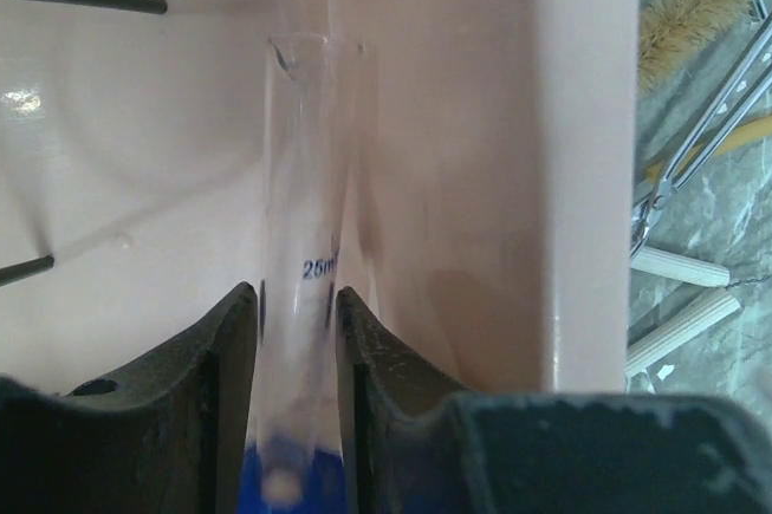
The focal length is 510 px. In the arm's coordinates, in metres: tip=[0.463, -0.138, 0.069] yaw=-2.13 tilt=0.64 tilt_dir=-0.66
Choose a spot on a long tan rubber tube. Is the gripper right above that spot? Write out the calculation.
Long tan rubber tube: at (759, 129)
Going straight down, the gripper lands at: (297, 293)
Error right in the picture ~ 0.193 m
Error up in the picture ~ 0.046 m
Picture right, in the arm's axes = (cos(yaw), sin(yaw)) = (cos(-2.13), sin(-2.13)) = (-0.531, -0.848)
Picture up, in the arm's axes = (-sin(yaw), cos(yaw)) = (0.848, -0.531)
Move = error right * picture right + error up * picture up = 0.193 * (-0.531, -0.848) + 0.046 * (0.848, -0.531) = (-0.063, -0.188) m
Goal = tip + move = (0.463, -0.138) + (-0.063, -0.188) = (0.400, -0.326) m
Length of the move = sqrt((-0.063)**2 + (-0.188)**2) = 0.198 m
Lined up (within 0.02 m)? 0.198 >= 0.02, so no
